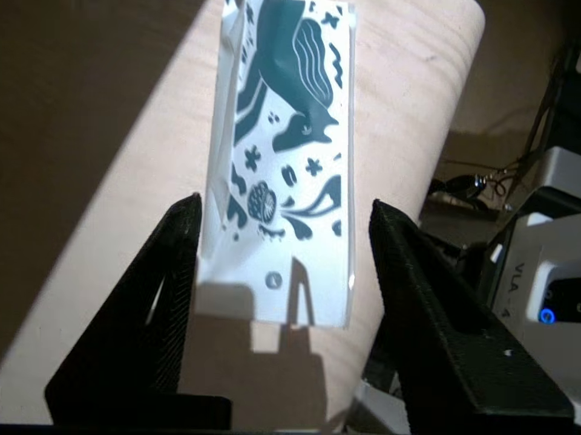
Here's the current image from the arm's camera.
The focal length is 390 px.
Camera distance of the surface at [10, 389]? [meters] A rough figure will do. 0.20
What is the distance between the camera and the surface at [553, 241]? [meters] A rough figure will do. 0.40
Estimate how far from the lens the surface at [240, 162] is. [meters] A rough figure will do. 0.25
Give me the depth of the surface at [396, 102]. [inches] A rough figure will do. 11
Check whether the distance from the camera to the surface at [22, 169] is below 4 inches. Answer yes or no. No.
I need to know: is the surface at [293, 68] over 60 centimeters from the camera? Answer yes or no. No.
